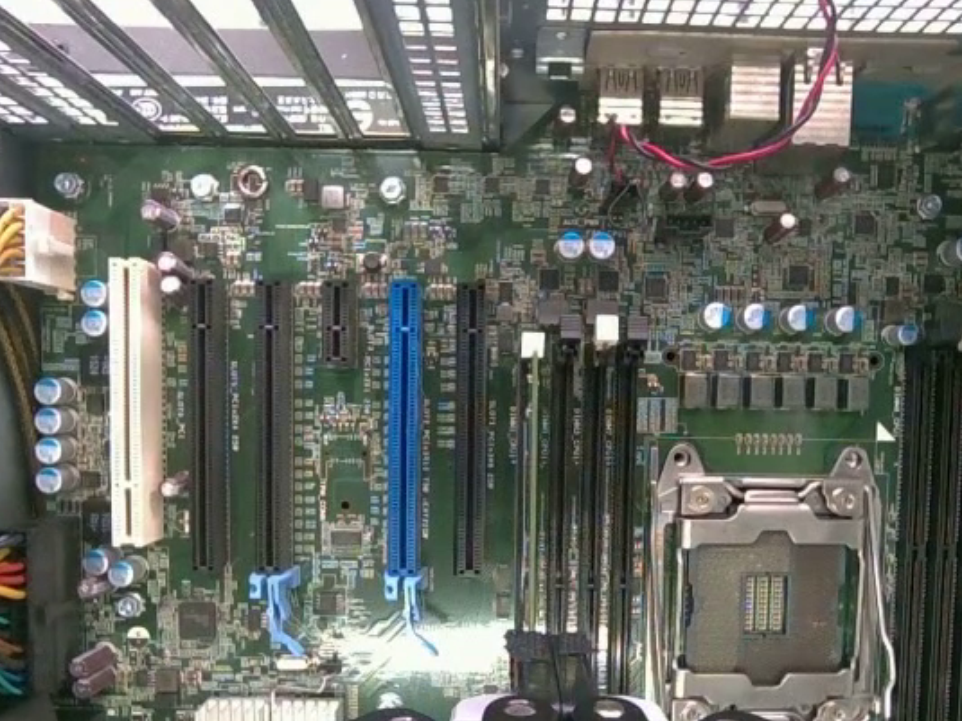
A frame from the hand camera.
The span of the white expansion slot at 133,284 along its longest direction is 8 cm.
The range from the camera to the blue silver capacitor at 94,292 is 21 cm.
